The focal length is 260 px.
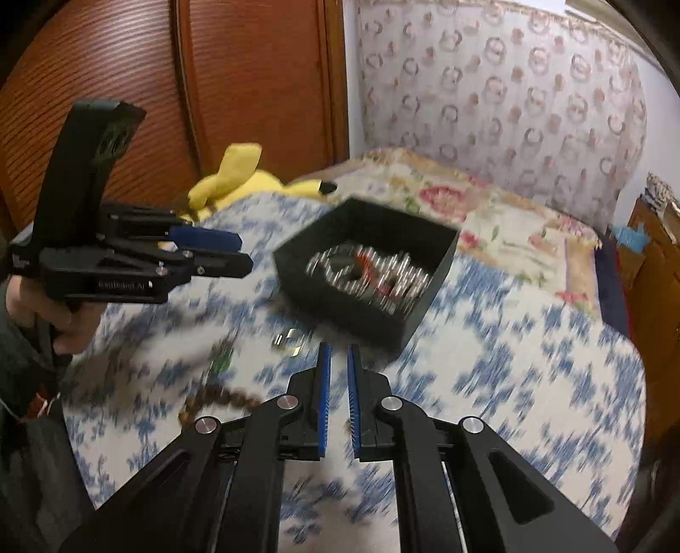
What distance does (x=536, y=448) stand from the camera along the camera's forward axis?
127 millimetres

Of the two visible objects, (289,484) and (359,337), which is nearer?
(289,484)

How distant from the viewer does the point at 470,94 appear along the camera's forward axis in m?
1.29

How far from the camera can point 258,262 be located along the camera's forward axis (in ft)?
0.99

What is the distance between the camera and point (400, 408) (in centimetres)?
7.6

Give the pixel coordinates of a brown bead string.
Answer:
(221, 400)

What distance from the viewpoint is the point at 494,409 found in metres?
0.16

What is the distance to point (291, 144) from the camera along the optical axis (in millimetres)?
1044

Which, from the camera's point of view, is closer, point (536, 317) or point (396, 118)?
point (536, 317)

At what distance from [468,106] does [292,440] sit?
2.09 meters

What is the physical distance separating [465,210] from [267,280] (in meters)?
0.91

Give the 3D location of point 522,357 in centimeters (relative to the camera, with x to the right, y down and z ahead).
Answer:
(16.4, 6.2, 18.5)

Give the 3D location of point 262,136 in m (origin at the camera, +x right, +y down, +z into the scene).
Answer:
(-0.307, -0.609, 0.900)

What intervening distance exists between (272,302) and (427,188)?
1.04 m

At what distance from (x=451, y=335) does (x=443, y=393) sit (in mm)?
56

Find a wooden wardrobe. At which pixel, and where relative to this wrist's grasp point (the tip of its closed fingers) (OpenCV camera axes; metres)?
(238,85), offset (-0.365, -0.770, 0.560)

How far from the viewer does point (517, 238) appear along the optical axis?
30.91 inches

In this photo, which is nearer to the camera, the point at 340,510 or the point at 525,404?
the point at 340,510

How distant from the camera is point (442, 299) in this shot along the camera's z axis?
241 mm
